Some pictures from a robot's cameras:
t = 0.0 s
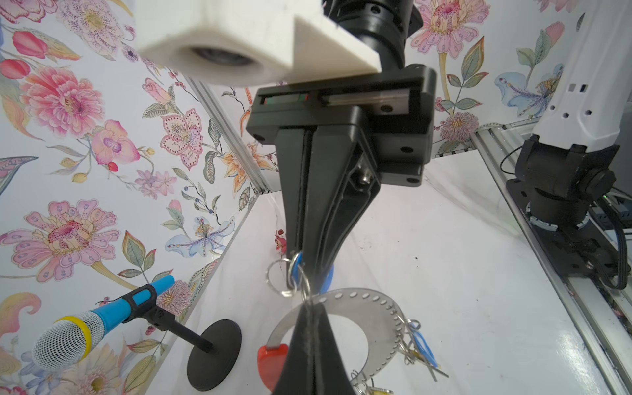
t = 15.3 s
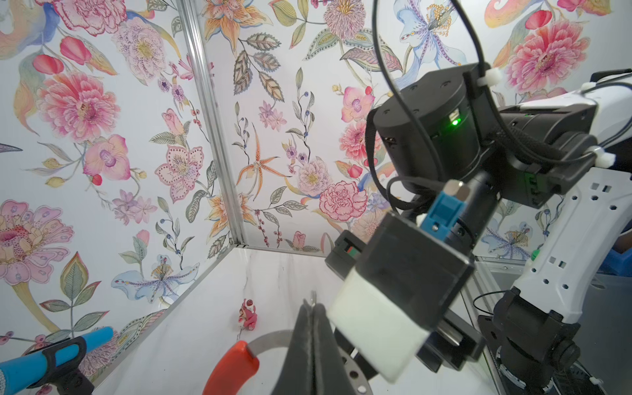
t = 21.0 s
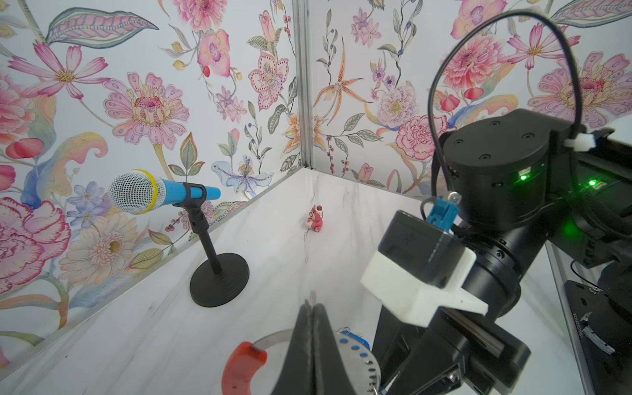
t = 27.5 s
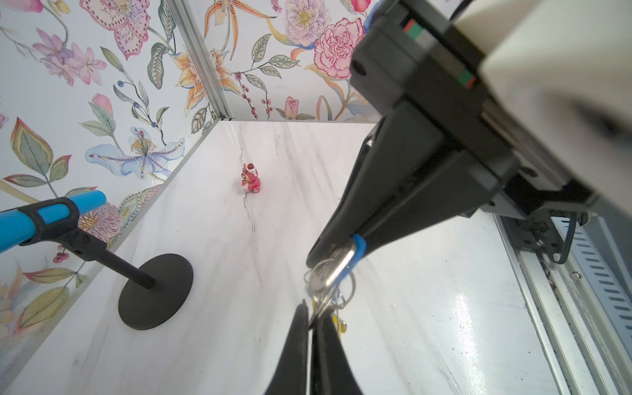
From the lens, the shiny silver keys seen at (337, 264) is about 87 mm away.
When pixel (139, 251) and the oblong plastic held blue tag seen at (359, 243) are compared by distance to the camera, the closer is the oblong plastic held blue tag seen at (359, 243).
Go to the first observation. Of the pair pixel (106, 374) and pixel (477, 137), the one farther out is pixel (477, 137).
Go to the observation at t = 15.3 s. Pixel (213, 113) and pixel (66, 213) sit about 437 mm from each other.
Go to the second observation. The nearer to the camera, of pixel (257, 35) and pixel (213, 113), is pixel (257, 35).
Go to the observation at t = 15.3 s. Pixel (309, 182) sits 728 mm from the camera.
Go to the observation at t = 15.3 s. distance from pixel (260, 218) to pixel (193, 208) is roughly 231 mm
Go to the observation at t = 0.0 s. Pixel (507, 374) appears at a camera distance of 268 mm.
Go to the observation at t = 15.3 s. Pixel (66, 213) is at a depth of 429 mm.
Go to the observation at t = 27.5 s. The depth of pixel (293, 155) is 570 mm.
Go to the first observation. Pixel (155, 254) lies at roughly 563 mm from the camera.
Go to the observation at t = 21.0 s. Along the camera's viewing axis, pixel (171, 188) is 305 mm out.
